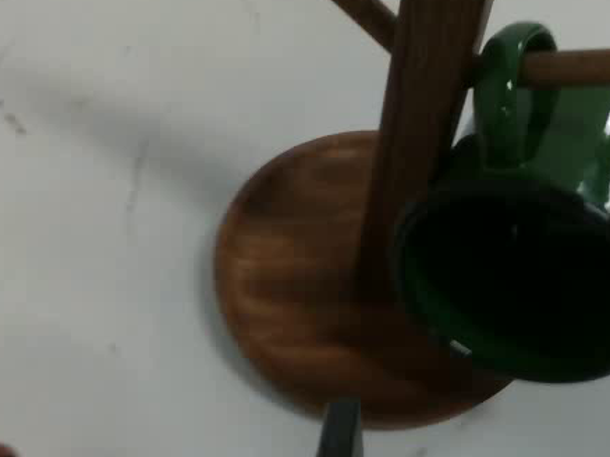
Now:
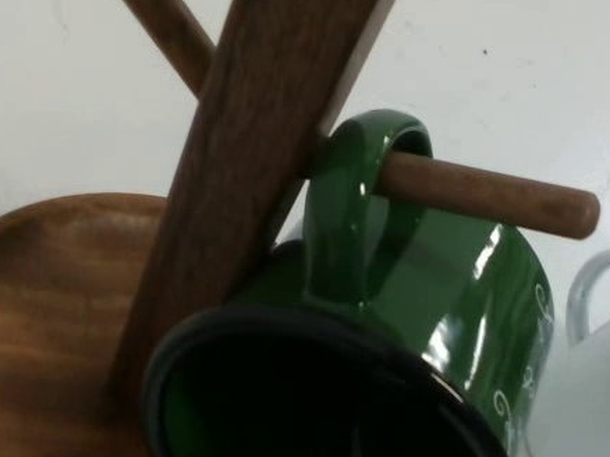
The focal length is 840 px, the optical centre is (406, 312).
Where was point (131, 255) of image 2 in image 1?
[348, 179]
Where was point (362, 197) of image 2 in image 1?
[510, 90]
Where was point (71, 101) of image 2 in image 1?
[278, 73]
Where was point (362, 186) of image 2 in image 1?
[509, 82]
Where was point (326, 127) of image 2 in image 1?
[476, 48]
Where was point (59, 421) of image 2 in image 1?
[329, 304]
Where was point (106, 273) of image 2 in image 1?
[334, 196]
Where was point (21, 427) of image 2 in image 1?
[306, 311]
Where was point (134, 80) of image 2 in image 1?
[317, 44]
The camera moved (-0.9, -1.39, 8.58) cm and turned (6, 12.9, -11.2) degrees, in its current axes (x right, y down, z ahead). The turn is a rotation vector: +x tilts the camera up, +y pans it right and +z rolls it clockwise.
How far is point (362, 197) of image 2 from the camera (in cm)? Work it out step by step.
Same point in image 1: (510, 90)
Lens distortion: small
Without the rotation = (510, 90) rotated by (-6, -12.9, 11.2) degrees = (353, 188)
Parallax in x = 353 − 362 = -9 px, too small to triangulate
Estimated depth ≈ 16.2 cm
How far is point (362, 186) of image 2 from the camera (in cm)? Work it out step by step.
Same point in image 1: (509, 82)
Lens distortion: small
Without the rotation = (509, 82) rotated by (-6, -12.9, 11.2) degrees = (353, 181)
Parallax in x = 353 − 362 = -9 px, too small to triangulate
Estimated depth ≈ 16.2 cm
